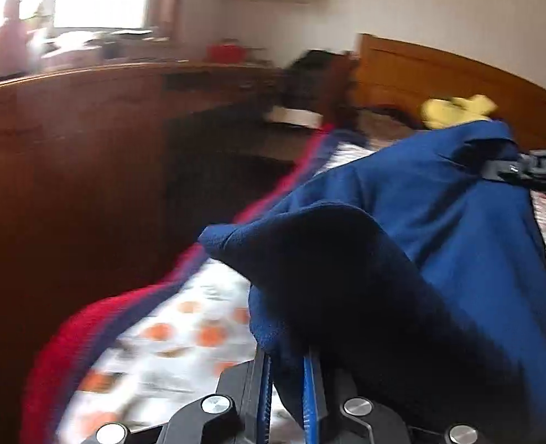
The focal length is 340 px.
Operator: What's the z-distance of the spot at (121, 82) from the camera?
[1] 148 cm
[2] 79 cm
Robot: [2]
Operator: How much distance lies between the spot at (121, 82) and the spot at (260, 65), point to point?
[1] 222 cm
[2] 381 cm
[3] 129 cm
Robot: [3]
Operator: The spot at (93, 404) or the spot at (498, 13): which one is nearer the camera?
[1] the spot at (498, 13)
[2] the spot at (93, 404)
Robot: [2]
Operator: Tell me how far into the scene the spot at (148, 119) sits, measured from the camera.
[1] 95 cm
[2] 44 cm
Robot: [1]
Operator: Give me the range from the camera to the spot at (260, 65).
[1] 311 cm
[2] 191 cm
Robot: [2]
Operator: Is the spot at (322, 38) more than 400 cm from where the picture was taken?
[1] No
[2] Yes
Robot: [1]
